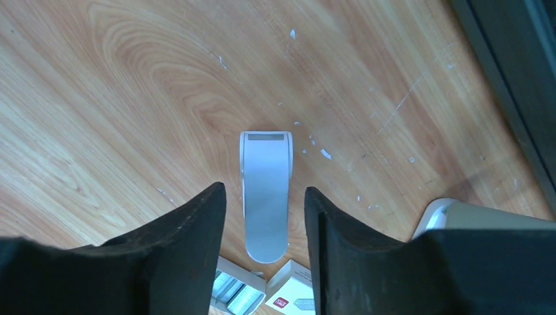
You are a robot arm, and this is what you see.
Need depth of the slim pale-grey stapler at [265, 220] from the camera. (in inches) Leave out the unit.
5.6
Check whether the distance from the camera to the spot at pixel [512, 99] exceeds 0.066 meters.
Yes
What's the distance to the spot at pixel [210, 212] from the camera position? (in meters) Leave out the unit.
0.116
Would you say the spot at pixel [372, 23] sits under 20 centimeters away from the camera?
Yes
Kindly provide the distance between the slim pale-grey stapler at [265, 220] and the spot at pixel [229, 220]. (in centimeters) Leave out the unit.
4.9
